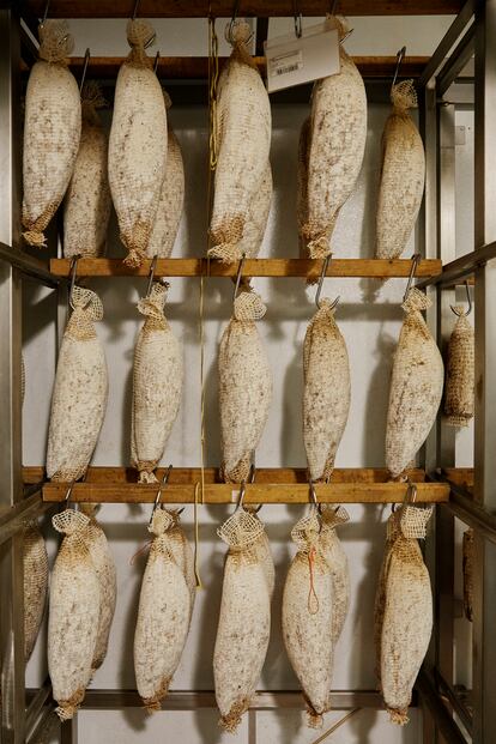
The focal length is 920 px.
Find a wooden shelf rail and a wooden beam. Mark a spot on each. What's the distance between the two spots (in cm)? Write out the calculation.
Wooden shelf rail: pixel (229, 493), depth ~ 173.4 cm
Wooden beam: pixel (213, 477), depth ~ 186.4 cm
Gap in the image plane ~ 3.7 cm
Depth gap = 186.4 - 173.4 = 13.0 cm
Straight-line distance = sqrt(gap in the image plane**2 + depth gap**2) = sqrt(3.7**2 + 13.0**2) = 13.5 cm
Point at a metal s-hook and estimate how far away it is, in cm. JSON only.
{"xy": [159, 491], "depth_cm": 173.3}
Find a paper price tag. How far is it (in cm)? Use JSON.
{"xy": [302, 58], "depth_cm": 165.3}
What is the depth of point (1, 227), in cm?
164.9
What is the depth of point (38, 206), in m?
1.683
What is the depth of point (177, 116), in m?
2.029
